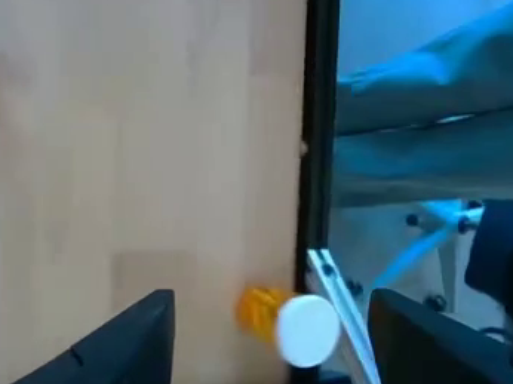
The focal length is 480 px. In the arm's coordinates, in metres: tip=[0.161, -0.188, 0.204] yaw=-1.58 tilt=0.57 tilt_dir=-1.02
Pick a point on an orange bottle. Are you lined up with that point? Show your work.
Orange bottle: at (288, 322)
Going straight down, the gripper lands at: (79, 241)
Error right in the picture ≈ 0.110 m
Error up in the picture ≈ -0.051 m
Picture right, in the arm's axes = (cos(yaw), sin(yaw)) = (cos(-1.58), sin(-1.58)) = (-0.009, -1.000)
Picture up, in the arm's axes = (-sin(yaw), cos(yaw)) = (1.000, -0.009)
Move = error right × picture right + error up × picture up = 0.110 × (-0.009, -1.000) + (-0.051) × (1.000, -0.009) = (-0.052, -0.110) m
Target = tip + move = (0.161, -0.188) + (-0.052, -0.110) = (0.109, -0.298) m
Distance to move = √((-0.052)² + (-0.110)²) = 0.122 m
Lined up (within 0.02 m)? 0.122 ≥ 0.02, so no
